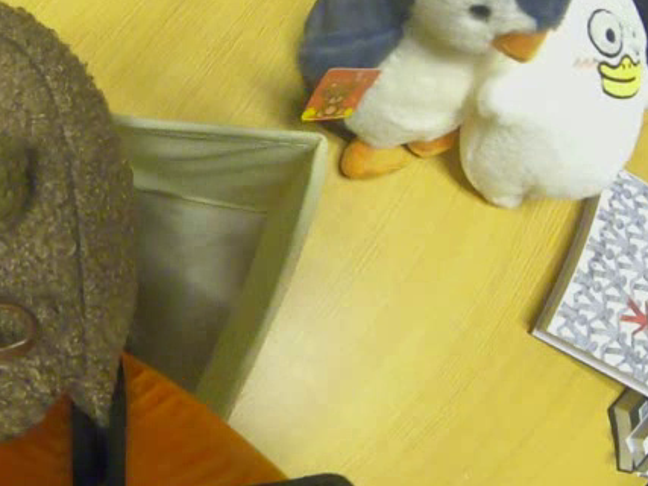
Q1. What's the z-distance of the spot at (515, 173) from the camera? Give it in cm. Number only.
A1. 34.4

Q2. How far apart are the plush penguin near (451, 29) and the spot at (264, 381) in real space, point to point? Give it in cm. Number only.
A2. 28.7

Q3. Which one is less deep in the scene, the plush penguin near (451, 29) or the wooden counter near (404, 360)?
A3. plush penguin

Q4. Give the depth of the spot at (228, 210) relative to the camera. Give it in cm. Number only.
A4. 35.9

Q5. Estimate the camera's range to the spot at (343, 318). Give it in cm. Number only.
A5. 37.7

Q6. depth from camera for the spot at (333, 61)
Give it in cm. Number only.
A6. 27.3

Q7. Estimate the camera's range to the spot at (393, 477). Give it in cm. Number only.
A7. 37.1

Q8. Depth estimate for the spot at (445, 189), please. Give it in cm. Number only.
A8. 41.1

